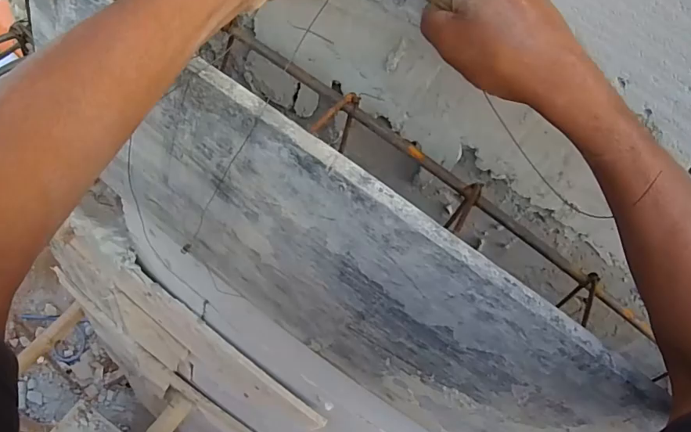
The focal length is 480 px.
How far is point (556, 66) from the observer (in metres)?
0.23

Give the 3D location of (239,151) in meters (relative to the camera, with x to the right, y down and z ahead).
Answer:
(-0.074, -0.045, 0.330)

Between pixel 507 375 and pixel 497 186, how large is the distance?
0.599 ft

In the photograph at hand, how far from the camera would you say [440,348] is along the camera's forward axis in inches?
14.09

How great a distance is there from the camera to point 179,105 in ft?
1.08

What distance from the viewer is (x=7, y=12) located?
2.032ft

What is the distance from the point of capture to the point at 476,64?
0.843ft

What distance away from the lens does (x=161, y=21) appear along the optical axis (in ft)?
0.71

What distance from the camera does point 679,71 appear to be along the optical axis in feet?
0.90

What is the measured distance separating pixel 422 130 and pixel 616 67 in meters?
0.19

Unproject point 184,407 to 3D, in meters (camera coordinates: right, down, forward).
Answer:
(-0.451, 0.579, 1.287)

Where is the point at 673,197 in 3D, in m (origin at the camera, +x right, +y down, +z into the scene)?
(0.184, -0.003, 0.223)

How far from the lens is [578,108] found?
0.23 meters

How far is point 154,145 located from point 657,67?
41.0 cm

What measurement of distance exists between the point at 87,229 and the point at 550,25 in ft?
2.16

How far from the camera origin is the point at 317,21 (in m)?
0.40
